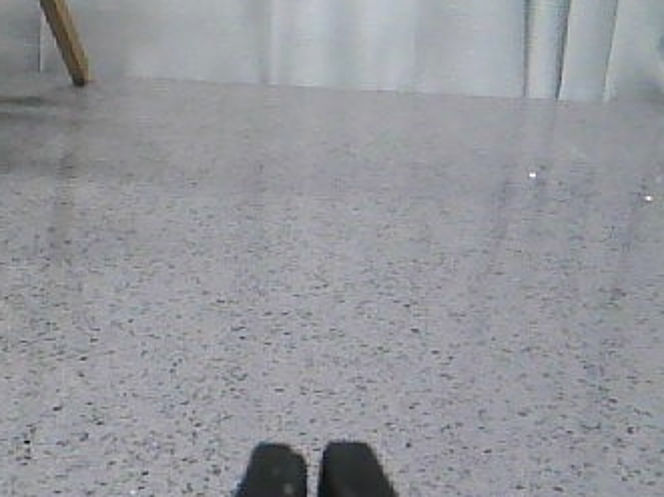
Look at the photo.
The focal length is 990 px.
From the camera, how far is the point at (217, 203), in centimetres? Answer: approx. 50 centimetres
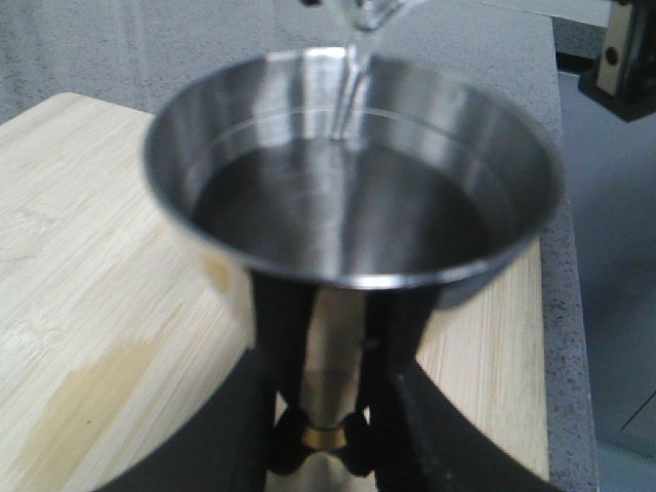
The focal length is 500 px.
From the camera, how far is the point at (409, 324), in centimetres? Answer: approx. 7 centimetres
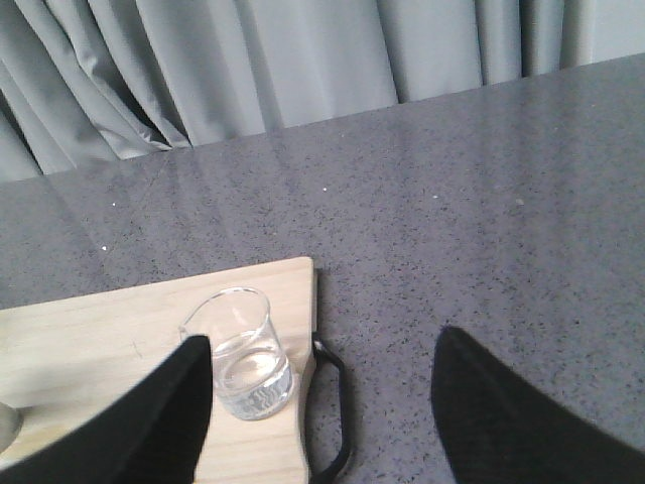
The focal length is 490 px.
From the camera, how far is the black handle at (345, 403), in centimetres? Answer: approx. 28 centimetres
